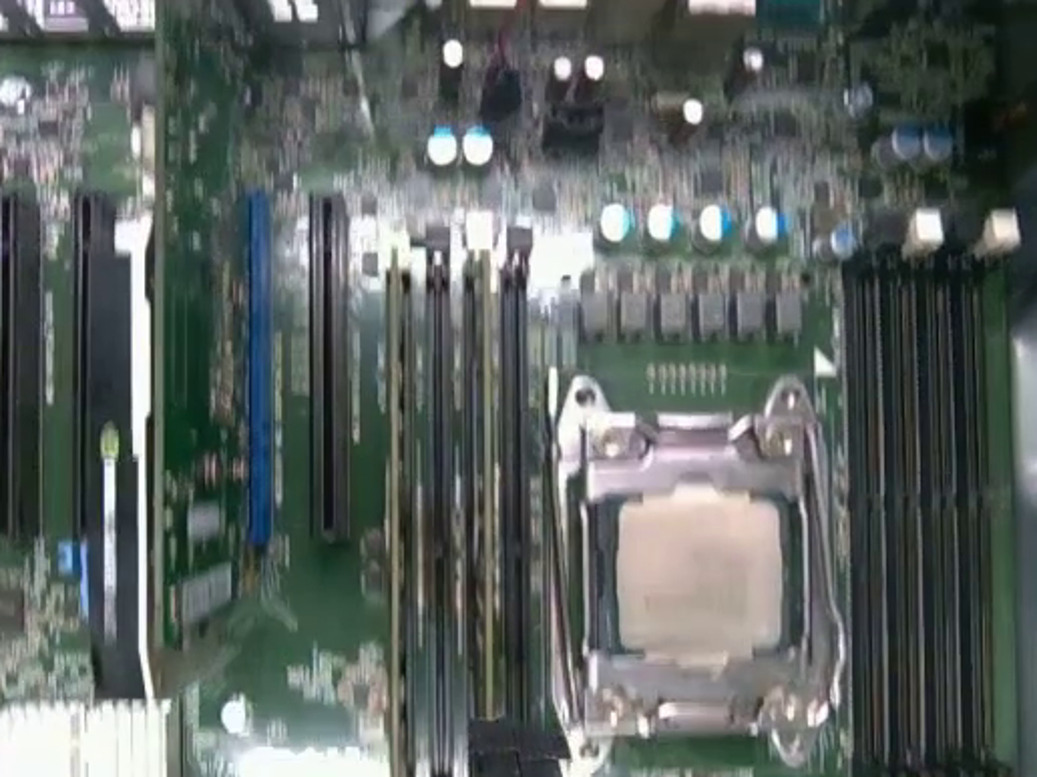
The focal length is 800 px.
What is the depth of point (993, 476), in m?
0.216
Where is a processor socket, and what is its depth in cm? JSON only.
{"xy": [692, 593], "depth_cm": 20.6}
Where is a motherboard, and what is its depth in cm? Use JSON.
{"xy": [312, 410], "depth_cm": 20.9}
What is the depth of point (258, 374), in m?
0.204
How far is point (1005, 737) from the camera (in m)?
0.212
